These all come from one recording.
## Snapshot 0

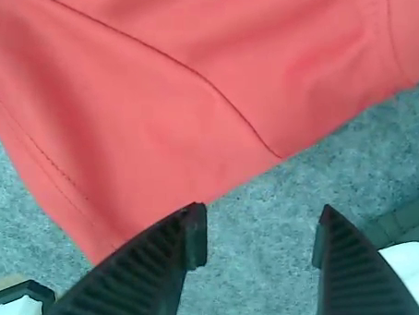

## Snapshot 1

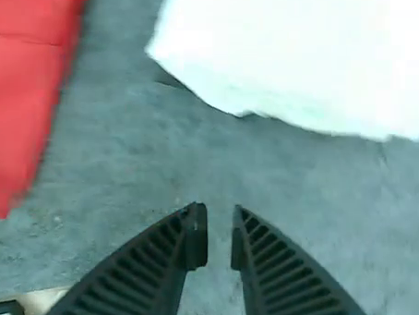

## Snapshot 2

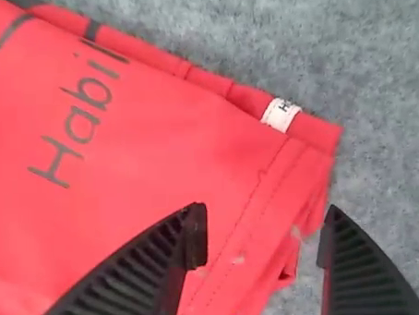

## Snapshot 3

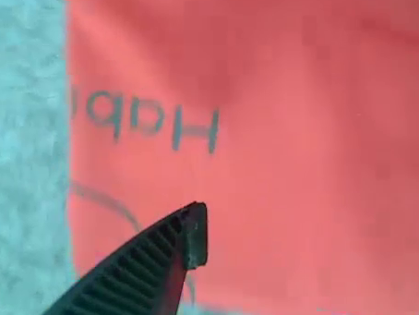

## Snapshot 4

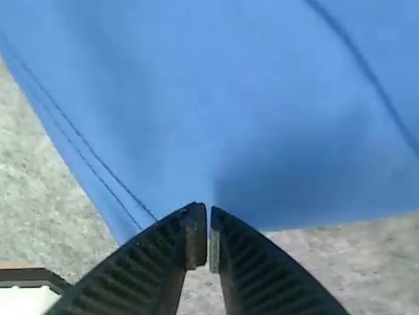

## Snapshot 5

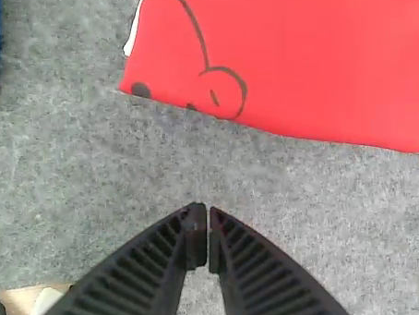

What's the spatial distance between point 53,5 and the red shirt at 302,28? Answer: 14.2 centimetres
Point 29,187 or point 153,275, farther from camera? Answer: point 29,187
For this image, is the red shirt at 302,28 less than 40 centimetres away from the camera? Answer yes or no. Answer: yes
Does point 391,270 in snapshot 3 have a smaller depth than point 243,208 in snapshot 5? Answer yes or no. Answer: yes
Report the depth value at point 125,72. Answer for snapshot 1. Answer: 24.3 centimetres
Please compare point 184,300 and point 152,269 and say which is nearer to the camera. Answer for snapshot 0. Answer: point 152,269
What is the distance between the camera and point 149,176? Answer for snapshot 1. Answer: 25.4 centimetres
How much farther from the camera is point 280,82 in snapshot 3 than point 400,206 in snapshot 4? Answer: 3.0 centimetres
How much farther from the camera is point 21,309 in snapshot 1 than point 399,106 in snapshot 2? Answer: 9.9 centimetres
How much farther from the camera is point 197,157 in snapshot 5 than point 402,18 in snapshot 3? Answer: 12.1 centimetres
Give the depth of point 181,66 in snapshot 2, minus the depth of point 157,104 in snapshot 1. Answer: -8.9 centimetres
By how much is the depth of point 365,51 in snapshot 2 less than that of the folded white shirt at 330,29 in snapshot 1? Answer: 3.9 centimetres
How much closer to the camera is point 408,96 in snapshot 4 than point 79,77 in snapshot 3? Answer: 6.6 centimetres
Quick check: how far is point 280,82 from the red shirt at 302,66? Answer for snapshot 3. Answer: 1.0 centimetres
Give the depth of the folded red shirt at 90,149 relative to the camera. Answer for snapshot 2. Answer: 15.9 centimetres
